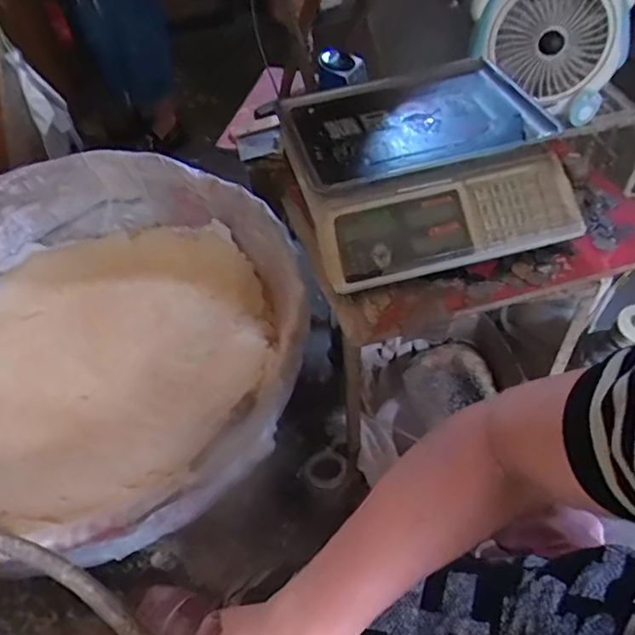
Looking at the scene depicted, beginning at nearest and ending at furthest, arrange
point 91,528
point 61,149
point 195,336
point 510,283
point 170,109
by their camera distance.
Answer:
point 91,528 → point 510,283 → point 195,336 → point 61,149 → point 170,109

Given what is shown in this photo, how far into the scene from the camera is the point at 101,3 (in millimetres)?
1626

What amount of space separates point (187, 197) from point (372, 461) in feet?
2.091

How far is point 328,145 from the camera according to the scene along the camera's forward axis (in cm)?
76.0

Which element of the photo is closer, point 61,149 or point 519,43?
point 519,43

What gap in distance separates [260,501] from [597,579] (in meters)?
0.713

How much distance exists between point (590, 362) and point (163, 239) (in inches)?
33.55

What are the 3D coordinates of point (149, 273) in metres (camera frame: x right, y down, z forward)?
(-0.338, -0.088, 1.127)

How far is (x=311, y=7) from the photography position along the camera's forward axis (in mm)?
1027

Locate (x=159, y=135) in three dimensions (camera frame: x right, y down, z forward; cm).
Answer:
(-57.4, -66.1, 203.9)

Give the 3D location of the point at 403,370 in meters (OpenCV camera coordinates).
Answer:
(0.175, 0.108, 1.138)

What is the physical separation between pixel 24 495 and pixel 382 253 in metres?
0.633

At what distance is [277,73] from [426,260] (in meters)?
0.711

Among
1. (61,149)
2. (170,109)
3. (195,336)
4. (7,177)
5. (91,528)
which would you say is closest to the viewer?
(91,528)

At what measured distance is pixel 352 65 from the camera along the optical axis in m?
1.232

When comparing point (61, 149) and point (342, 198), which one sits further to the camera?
point (61, 149)

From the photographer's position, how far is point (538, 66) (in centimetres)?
110.3

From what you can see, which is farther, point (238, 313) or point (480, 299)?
point (238, 313)

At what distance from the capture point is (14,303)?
107.6cm

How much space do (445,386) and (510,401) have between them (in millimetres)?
744

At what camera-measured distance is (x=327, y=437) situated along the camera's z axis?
1104 mm

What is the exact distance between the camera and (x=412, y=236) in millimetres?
704

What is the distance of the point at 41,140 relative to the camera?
153.8cm
